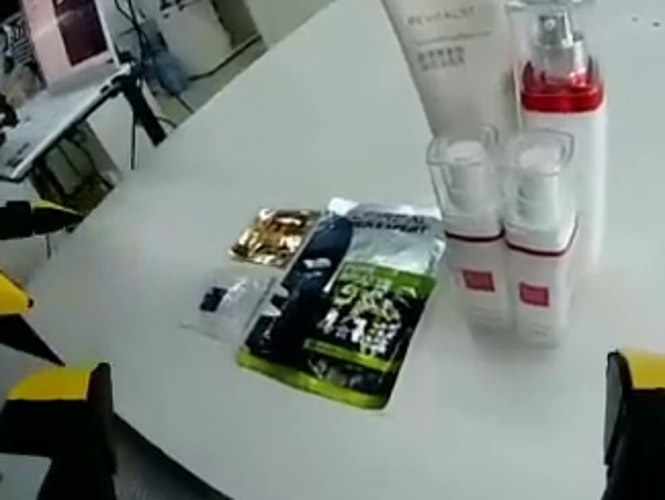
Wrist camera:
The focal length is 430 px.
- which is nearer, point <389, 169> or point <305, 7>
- Point <389, 169>
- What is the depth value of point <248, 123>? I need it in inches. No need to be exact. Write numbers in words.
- Twenty-two inches
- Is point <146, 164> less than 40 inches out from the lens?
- Yes
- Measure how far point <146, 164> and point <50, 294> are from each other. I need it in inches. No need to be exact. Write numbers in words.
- Ten inches
